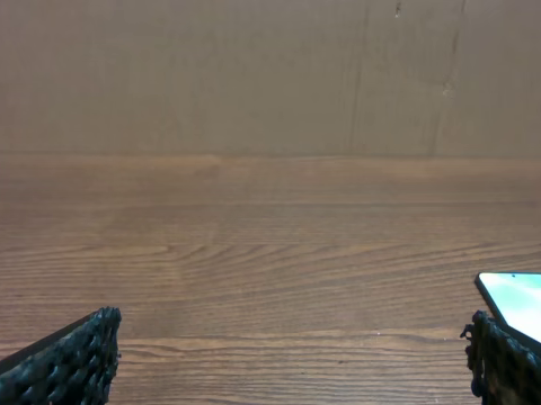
3D distance between the spot at pixel (15,45) and the spot at pixel (460,379):
27.1 in
depth to the spot at pixel (83,300):
13.2 in
Euclidean distance the spot at pixel (83,300) to the spot at pixel (195,230):
5.3 in
the spot at pixel (195,230) distance to camera:
17.0 in
the spot at pixel (454,87) distance from viewpoint:
22.5 in
the spot at pixel (205,81) range from camera:
22.6 in
